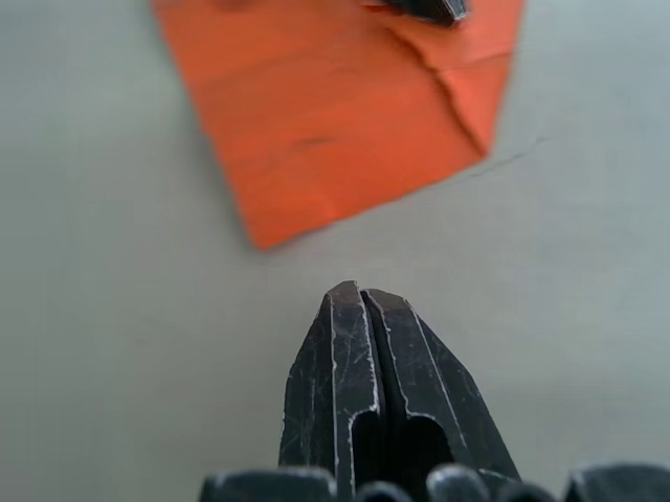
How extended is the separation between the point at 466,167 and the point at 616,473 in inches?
4.00

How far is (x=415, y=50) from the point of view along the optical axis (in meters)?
0.14

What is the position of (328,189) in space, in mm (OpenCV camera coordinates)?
(-2, -18, 127)

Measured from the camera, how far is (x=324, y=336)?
7.2cm

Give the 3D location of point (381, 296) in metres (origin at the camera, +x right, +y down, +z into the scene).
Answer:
(0.009, 0.010, 0.084)

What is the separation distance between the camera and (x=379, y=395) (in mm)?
60

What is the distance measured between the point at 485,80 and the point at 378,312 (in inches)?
4.07

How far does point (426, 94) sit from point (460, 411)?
0.362ft

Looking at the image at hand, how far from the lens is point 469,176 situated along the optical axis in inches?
5.43

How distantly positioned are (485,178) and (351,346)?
3.70 inches

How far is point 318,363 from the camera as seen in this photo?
0.07m

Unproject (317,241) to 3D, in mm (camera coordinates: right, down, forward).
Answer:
(-5, -2, 126)

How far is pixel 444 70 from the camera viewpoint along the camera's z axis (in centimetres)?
13.9

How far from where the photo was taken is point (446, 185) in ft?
0.45

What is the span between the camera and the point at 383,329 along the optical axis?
7.2 centimetres

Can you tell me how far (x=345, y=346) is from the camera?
0.07m
